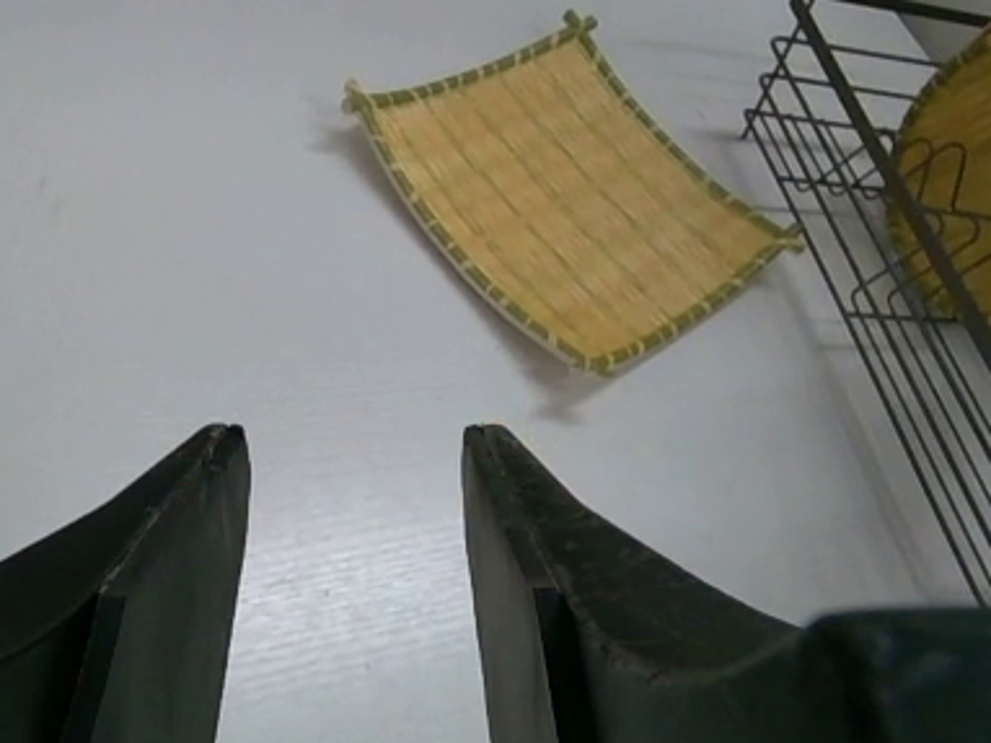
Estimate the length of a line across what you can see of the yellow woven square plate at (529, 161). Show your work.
Physical size: about 20.9 cm
Edge pixels: (458, 76), (696, 321)
Size in the image = sqrt((696 - 458)^2 + (321 - 76)^2) = 342 px
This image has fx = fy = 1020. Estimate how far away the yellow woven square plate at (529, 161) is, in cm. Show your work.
Distance from the camera = focal length * physical size / size in the image = 1020 * 20.9 / 342 = 62.3 cm
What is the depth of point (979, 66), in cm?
63.2
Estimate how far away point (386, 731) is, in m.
0.403
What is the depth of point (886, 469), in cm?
57.4
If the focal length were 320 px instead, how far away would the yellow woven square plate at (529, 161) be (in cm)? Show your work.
Distance from the camera = focal length * physical size / size in the image = 320 * 20.9 / 342 = 19.6 cm
